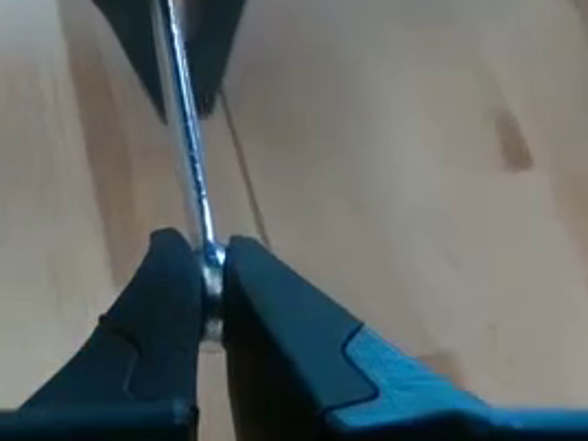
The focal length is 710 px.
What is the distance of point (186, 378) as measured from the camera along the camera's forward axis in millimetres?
67

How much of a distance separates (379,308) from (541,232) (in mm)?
55

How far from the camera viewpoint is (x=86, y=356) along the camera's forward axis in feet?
0.227

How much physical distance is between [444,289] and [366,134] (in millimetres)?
51

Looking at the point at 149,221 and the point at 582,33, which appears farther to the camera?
the point at 582,33

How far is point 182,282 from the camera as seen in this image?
0.088 metres

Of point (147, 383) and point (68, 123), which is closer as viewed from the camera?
point (147, 383)

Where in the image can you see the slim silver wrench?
(178, 90)

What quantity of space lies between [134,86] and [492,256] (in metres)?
0.119

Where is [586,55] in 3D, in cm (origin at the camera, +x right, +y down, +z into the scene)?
(9.4, -5.4, 24.6)

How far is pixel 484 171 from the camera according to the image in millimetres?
230

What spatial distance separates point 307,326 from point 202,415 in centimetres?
13.1

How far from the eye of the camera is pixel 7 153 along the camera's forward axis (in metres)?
0.207

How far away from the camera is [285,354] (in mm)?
72

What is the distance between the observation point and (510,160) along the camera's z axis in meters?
0.232

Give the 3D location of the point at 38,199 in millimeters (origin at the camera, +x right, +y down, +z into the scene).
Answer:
(-76, -6, 205)

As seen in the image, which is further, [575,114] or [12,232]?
[575,114]

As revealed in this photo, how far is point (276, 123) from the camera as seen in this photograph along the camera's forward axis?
0.732ft
